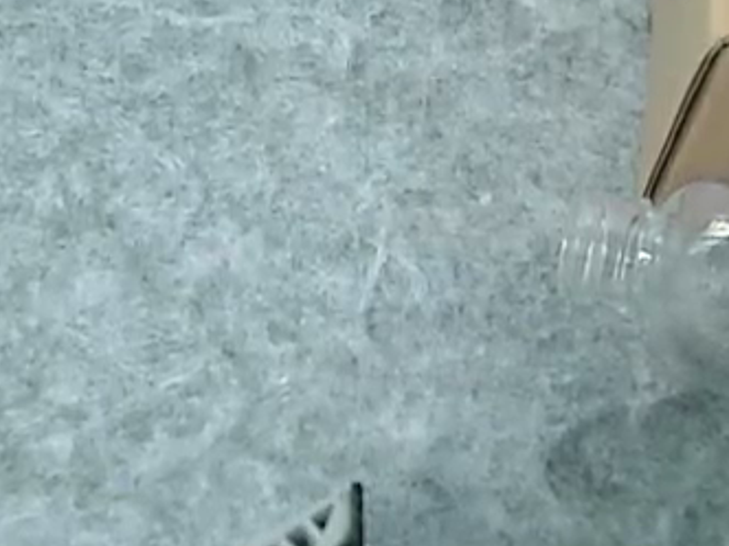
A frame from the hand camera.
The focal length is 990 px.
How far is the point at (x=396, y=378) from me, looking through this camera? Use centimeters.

~17.0 centimeters

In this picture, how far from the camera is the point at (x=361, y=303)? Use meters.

~0.177 meters

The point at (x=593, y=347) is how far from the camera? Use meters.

~0.168 meters

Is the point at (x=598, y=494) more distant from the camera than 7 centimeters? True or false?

true

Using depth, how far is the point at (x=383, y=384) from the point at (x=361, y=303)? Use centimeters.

~1.6 centimeters

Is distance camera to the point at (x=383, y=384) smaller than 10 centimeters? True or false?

false

